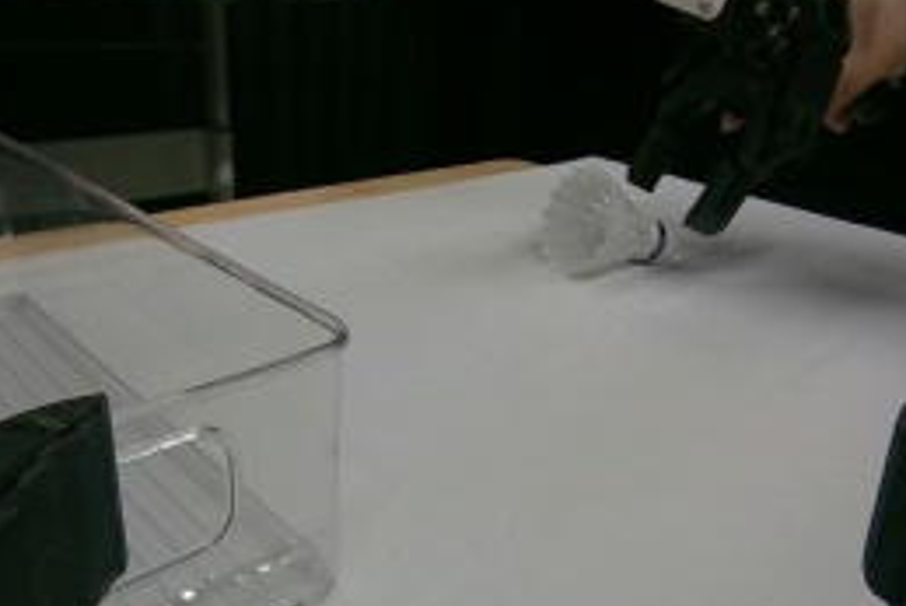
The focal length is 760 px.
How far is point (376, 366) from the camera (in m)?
0.33
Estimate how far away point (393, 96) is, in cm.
182.8
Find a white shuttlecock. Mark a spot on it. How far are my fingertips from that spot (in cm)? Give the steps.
Where the fingertips would meet: pixel (488, 450), depth: about 11.4 cm
White shuttlecock: pixel (599, 232), depth: about 44.7 cm
Ahead = object depth - fingertip depth = 44.7 - 11.4 = 33.3 cm
Right of the fingertips: about 9.4 cm
Down from the fingertips: about -10.6 cm
Straight-line distance = sqrt(ahead^2 + right^2 + down^2) = sqrt(33.3^2 + 9.4^2 + (-10.6)^2) = 36.2 cm
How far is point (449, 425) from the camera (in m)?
0.29
